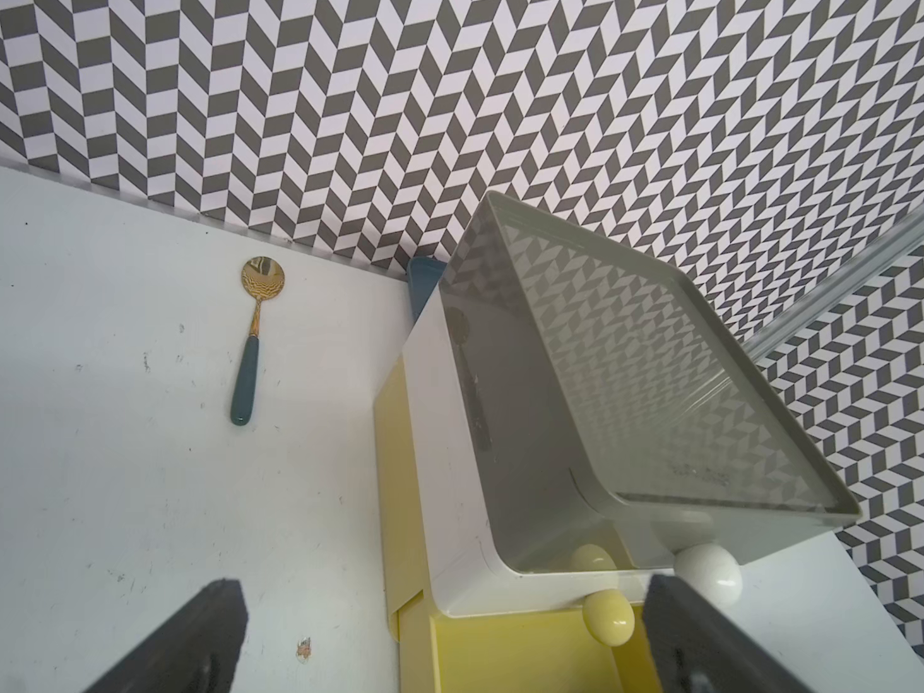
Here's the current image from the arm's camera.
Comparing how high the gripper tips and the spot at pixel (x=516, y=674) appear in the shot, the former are higher.
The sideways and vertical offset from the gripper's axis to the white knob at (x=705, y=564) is 135mm right and 93mm down.
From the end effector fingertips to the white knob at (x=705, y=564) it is 181mm.
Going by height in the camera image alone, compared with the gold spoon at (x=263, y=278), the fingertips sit lower.
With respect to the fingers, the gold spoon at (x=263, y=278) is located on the left.
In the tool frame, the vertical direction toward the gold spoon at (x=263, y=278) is down.
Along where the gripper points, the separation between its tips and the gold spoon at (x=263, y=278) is 346mm.
